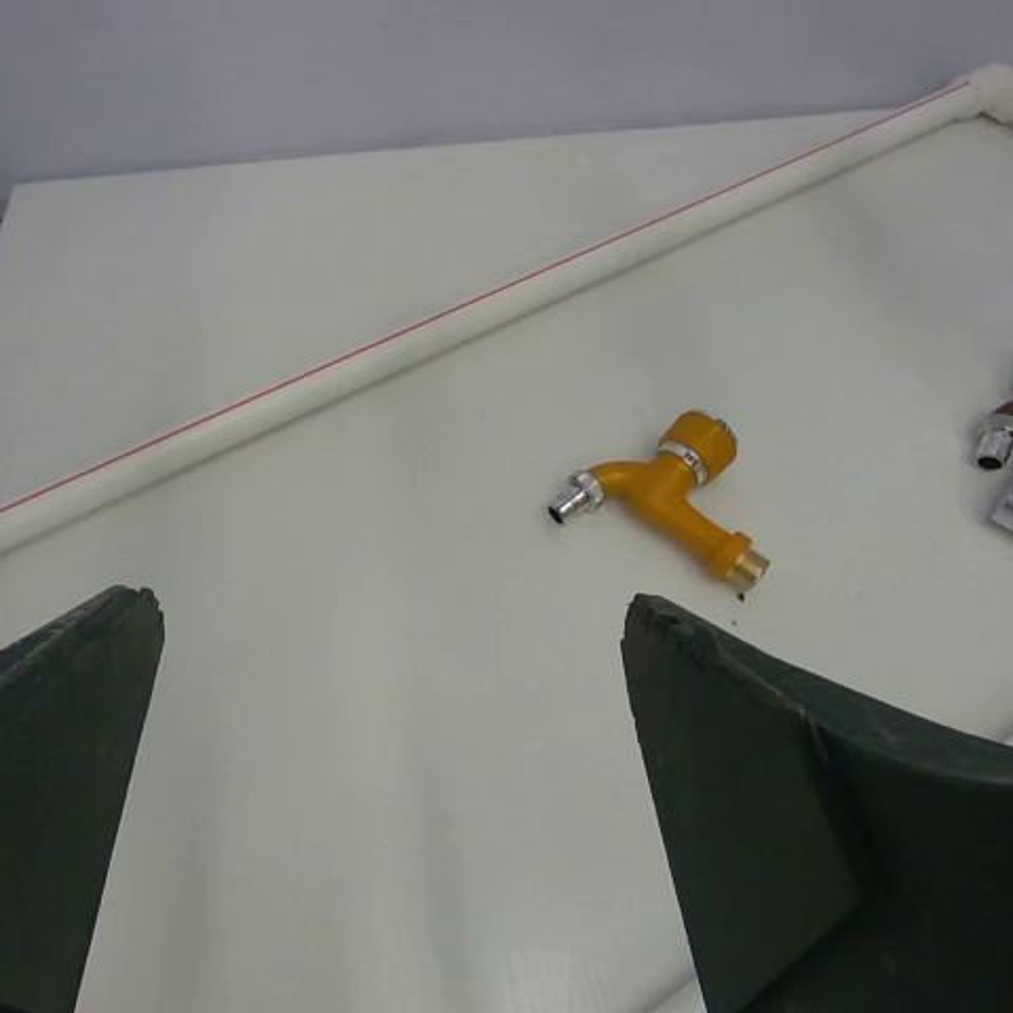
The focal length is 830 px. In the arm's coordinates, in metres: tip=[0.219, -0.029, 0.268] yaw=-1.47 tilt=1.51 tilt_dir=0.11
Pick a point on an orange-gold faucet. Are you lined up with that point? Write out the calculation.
Orange-gold faucet: pixel (697, 448)
Spot straight below the gripper: (419, 903)
Gap right in the image ≈ 0.155 m
Gap up in the image ≈ 0.221 m
Image right, in the arm's axes = (cos(yaw), sin(yaw)) = (cos(-1.47), sin(-1.47)) = (0.101, -0.995)
Image up, in the arm's axes = (-sin(yaw), cos(yaw)) = (0.995, 0.101)
Move = gap right · image right + gap up · image up = 0.155 · (0.101, -0.995) + 0.221 · (0.995, 0.101) = (0.236, -0.132) m
New position = tip + move = (0.219, -0.029) + (0.236, -0.132) = (0.455, -0.161) m
Length of the move = √(0.236² + (-0.132)²) = 0.270 m
Lined up (within 0.02 m)? 0.270 ≥ 0.02, so no
